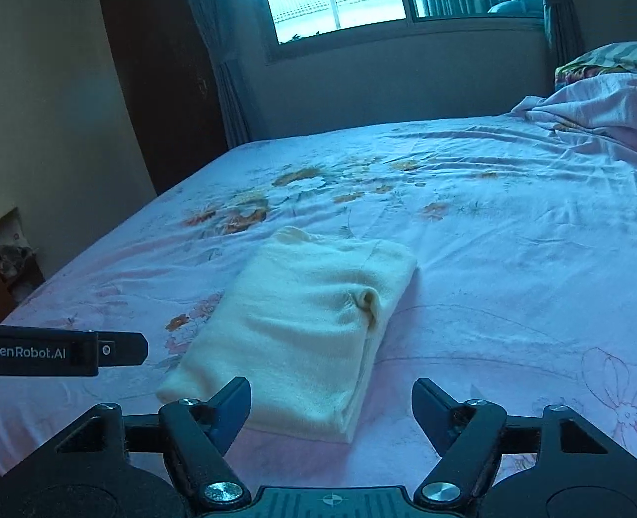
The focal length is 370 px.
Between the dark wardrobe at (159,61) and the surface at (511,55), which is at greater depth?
The dark wardrobe at (159,61).
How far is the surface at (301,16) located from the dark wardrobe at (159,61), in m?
Roughly 1.037 m.
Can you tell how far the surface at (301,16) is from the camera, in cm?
Roughly 197.2 cm.
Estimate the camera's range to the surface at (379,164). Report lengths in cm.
Roughly 83.1 cm.
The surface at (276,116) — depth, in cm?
Roughly 215.9 cm.
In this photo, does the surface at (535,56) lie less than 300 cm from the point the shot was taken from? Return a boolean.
True
